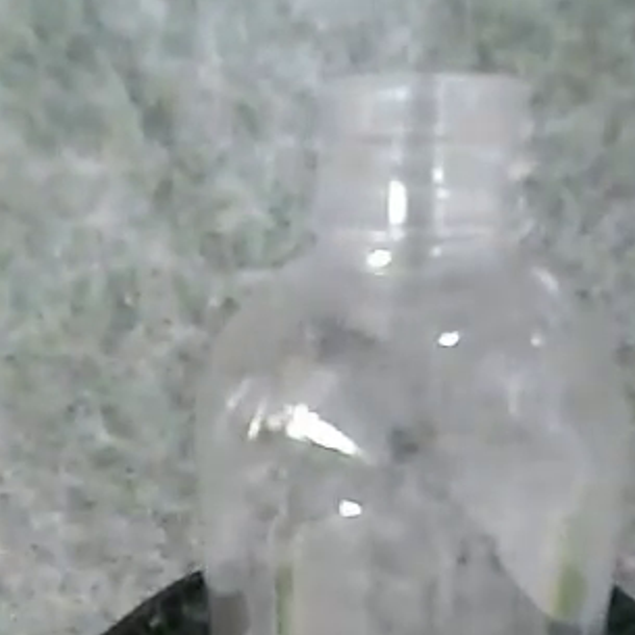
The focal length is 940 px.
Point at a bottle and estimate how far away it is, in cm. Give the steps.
Position in the image: (415, 429)
Edges: (200, 510), (621, 510)
Span in pixels = 621 − 200 = 421 px
Real span ≈ 5.2 cm
Depth = focal length × real span / span in pixels = 940 × 5.2 / 421 = 11.6 cm
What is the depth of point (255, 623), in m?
0.118
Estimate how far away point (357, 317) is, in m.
0.103
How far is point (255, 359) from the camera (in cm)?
10.6
